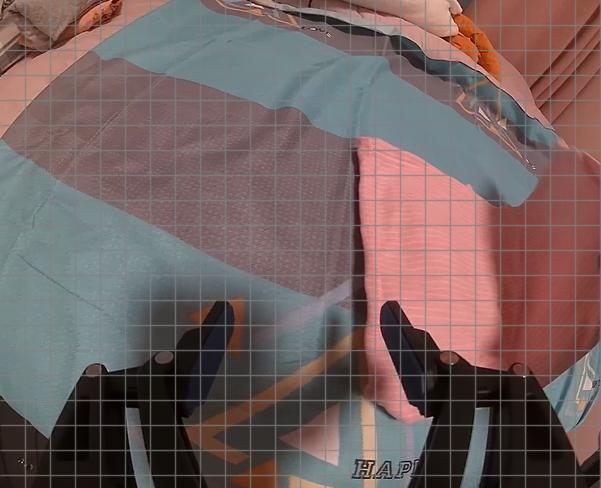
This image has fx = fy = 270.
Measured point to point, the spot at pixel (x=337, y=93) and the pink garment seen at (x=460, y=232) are 21cm apart.
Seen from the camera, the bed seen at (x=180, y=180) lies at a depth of 18cm.
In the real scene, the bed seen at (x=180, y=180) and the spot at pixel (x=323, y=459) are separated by 21cm, point to point.
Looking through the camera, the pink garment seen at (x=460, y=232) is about 22cm away.
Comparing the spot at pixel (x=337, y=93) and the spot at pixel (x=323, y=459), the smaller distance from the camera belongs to the spot at pixel (x=323, y=459).
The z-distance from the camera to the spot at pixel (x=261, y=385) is 14cm.
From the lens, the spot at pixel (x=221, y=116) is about 21cm away.
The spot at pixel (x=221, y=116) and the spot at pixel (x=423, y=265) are 22cm apart.
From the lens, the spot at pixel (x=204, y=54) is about 25cm away.
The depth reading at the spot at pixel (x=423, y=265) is 19cm.
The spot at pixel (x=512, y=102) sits 42cm from the camera.
